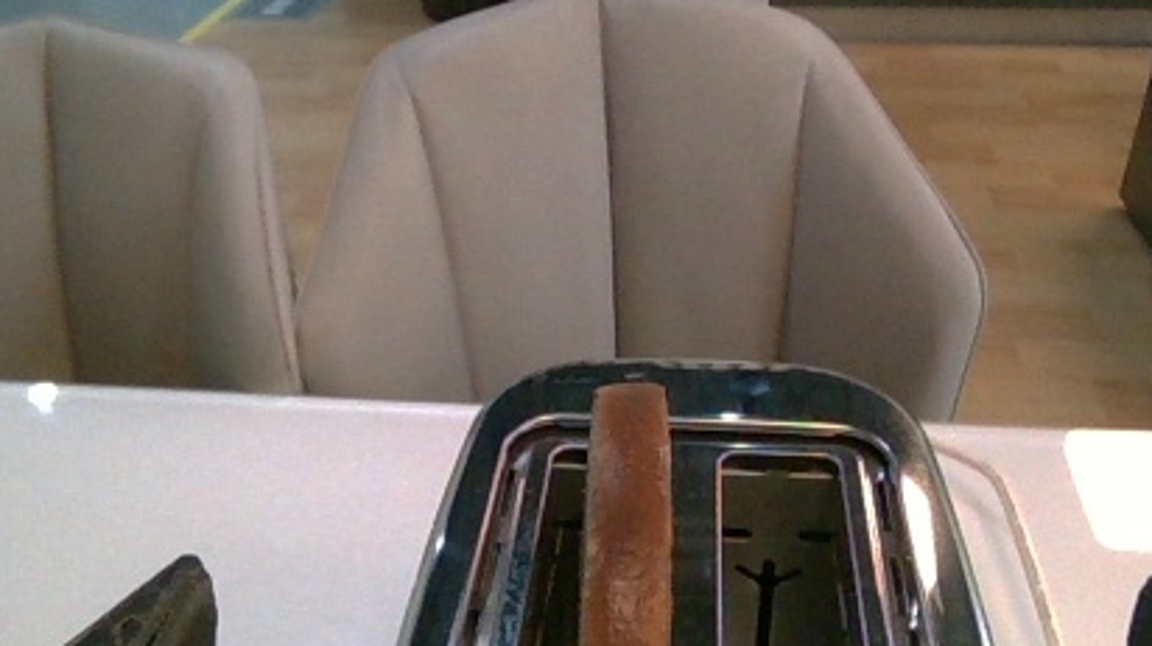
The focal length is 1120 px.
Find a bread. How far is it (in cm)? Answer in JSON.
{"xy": [624, 591], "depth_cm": 24.5}
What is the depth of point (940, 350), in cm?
81.9
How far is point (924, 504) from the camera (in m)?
0.336
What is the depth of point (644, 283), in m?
0.891
